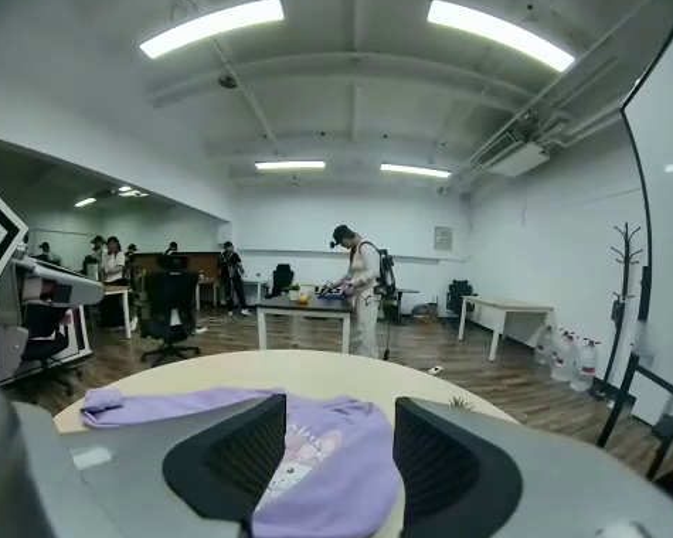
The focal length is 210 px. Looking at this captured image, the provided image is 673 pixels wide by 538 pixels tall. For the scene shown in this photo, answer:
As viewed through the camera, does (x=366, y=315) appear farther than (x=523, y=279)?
No

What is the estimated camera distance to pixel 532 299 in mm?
2574

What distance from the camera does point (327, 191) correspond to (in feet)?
15.854

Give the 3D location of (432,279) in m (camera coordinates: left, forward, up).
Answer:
(-2.253, 4.752, -0.219)

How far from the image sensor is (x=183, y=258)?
1.755m

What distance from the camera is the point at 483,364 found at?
7.189 ft

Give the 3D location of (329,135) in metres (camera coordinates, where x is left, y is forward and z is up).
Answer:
(0.130, 3.499, 2.350)

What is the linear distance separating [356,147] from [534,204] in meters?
3.075

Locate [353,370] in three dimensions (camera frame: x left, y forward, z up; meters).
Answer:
(-0.052, 0.619, -0.315)

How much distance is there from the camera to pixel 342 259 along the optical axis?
490.6cm

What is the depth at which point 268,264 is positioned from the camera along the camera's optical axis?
5.013 metres

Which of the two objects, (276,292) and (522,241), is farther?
(276,292)

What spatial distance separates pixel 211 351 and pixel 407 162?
14.418 feet

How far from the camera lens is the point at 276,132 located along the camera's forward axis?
3.429m

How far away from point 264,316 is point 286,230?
3.516 metres

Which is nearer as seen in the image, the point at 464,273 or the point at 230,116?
the point at 230,116

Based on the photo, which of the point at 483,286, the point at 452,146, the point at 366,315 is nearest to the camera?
the point at 366,315

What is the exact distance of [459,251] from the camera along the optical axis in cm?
467.8

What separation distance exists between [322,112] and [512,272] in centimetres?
404.9

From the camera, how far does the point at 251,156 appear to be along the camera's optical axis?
3737mm

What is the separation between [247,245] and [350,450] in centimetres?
526.0

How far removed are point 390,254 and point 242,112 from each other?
3.900 m

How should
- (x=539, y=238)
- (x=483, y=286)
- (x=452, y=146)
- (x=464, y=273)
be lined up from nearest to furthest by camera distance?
(x=539, y=238) < (x=452, y=146) < (x=483, y=286) < (x=464, y=273)
